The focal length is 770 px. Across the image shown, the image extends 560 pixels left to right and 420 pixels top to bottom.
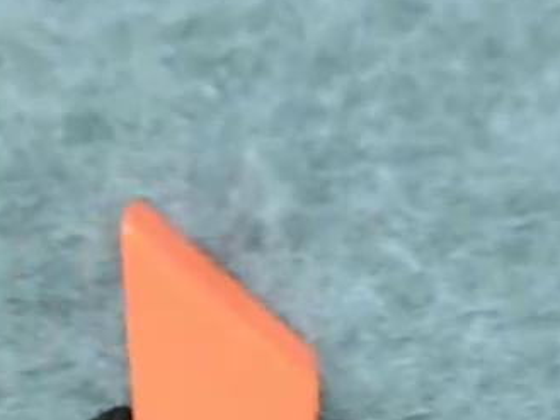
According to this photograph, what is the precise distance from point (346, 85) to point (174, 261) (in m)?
0.03

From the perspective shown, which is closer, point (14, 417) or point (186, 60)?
point (186, 60)

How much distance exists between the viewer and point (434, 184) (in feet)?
0.36

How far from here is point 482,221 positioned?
111 millimetres

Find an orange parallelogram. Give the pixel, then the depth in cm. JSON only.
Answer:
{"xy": [215, 374], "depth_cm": 10.6}

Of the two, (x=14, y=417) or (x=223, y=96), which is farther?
(x=14, y=417)

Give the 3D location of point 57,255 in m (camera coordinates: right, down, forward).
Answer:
(-0.033, 0.007, 0.113)

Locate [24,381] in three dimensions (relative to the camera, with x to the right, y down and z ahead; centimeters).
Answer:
(-4.2, 2.8, 12.1)

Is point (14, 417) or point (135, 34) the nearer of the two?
point (135, 34)

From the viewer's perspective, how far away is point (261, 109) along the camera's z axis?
10.5 cm

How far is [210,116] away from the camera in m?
0.10

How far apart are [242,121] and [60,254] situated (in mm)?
34

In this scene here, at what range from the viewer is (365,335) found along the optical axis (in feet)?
0.39

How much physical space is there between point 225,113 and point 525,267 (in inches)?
1.92

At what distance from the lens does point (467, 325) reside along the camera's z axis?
11.8cm

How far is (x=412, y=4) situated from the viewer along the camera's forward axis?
100mm

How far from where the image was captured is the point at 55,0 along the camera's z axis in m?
0.10

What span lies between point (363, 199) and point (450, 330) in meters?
0.03
